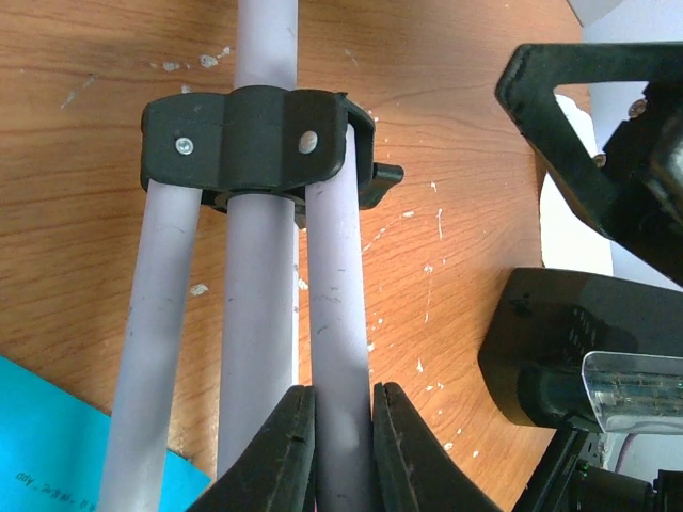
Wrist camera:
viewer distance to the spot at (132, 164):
5.3 inches
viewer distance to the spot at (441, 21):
11.0 inches
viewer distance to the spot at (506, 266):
13.4 inches
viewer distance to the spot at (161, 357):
3.8 inches
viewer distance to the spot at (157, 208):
4.0 inches
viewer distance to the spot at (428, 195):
10.3 inches
